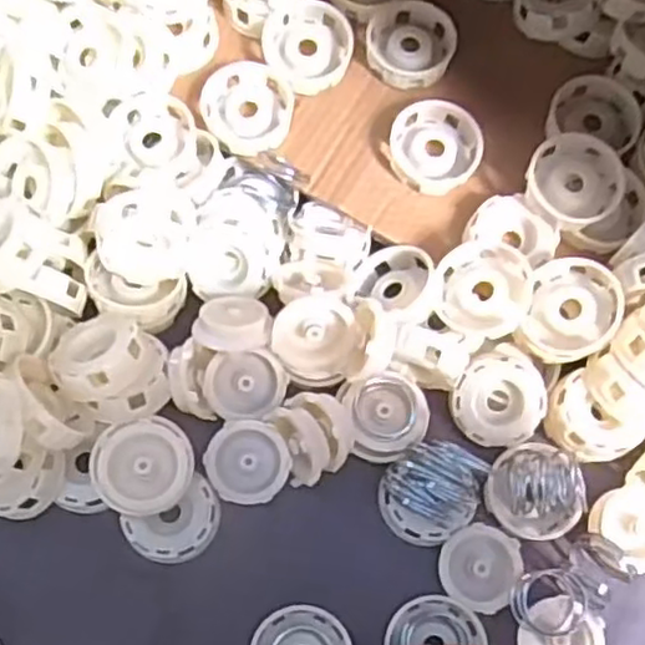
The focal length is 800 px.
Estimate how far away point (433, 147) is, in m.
0.540
